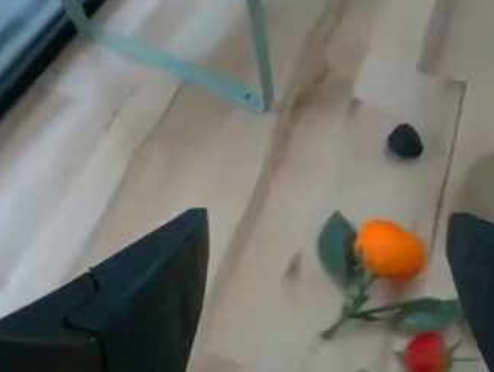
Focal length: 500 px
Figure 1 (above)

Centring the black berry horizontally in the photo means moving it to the left.
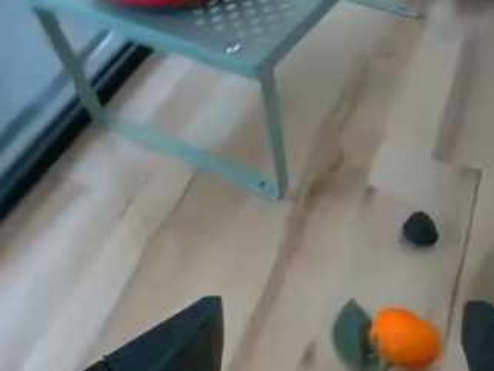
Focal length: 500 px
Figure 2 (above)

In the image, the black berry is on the right.
